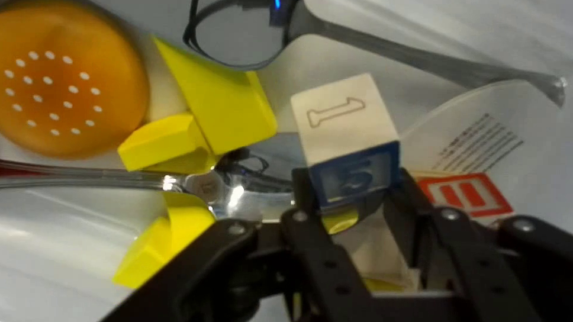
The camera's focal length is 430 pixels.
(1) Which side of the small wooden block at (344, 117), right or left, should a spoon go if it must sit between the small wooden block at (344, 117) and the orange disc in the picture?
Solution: Left.
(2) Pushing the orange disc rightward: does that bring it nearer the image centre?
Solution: Yes.
